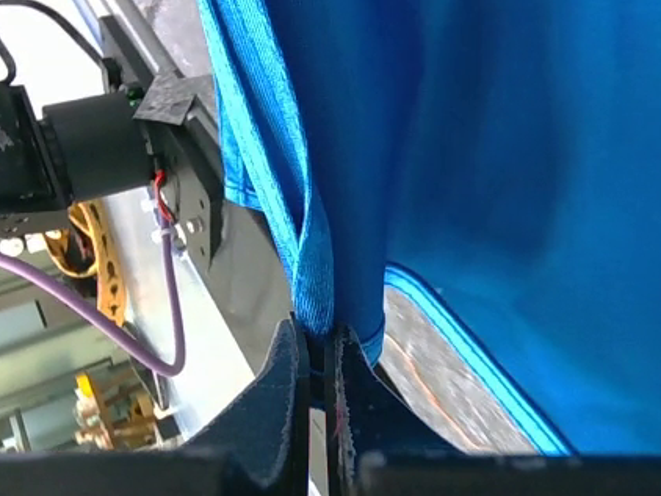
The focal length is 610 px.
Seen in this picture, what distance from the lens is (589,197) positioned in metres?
0.123

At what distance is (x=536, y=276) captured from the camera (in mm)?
143

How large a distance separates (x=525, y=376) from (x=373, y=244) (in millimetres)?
56

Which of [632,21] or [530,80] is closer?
[632,21]

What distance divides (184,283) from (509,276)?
363 mm

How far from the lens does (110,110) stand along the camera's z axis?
0.370m

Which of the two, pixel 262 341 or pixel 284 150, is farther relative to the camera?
pixel 262 341

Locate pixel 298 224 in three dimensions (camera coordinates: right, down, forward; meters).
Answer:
(-0.007, -0.005, 0.134)

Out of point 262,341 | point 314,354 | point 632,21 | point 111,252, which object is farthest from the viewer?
point 111,252

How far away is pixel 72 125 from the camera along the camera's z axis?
0.358 meters

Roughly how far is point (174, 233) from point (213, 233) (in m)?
0.121

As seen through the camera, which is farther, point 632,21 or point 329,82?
point 329,82

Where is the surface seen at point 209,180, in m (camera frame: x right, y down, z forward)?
(-0.066, -0.037, 0.336)

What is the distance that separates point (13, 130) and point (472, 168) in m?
0.292

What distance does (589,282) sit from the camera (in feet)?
0.424

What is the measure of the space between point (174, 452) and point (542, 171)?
0.377 ft

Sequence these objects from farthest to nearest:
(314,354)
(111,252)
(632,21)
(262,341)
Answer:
(111,252) > (262,341) > (314,354) > (632,21)

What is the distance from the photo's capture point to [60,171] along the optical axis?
0.358 meters

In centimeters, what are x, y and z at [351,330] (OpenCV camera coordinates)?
(0.5, 1.9, 13.8)

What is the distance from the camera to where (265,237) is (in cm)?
29.9

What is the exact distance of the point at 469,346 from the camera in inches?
6.91

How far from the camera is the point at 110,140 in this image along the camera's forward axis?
1.201 feet

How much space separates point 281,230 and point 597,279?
0.069 m
